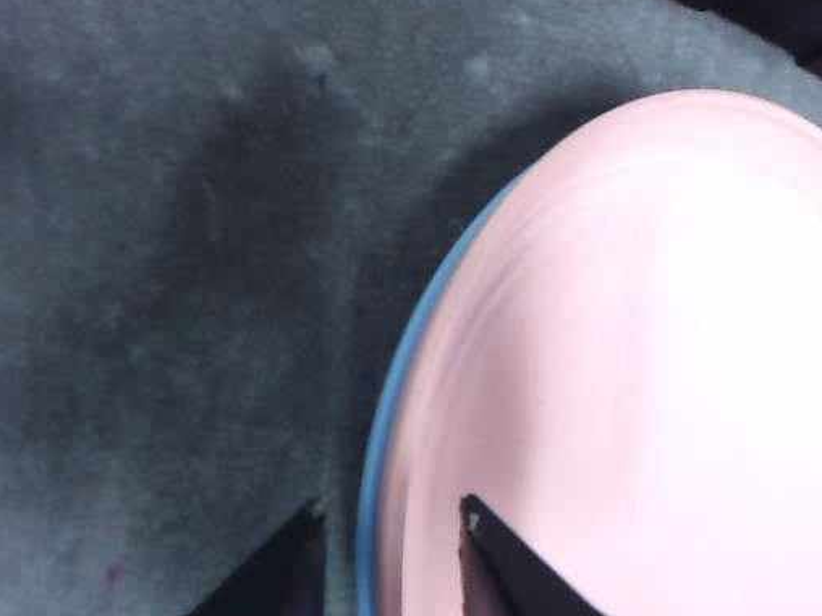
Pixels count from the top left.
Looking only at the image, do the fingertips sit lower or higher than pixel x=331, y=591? In the image, the fingertips appear higher than pixel x=331, y=591.
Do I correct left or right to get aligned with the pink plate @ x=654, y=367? From what I can see, right.
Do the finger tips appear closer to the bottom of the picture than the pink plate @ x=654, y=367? Yes.
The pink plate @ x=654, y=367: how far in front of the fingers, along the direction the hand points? 7.4 cm or so.
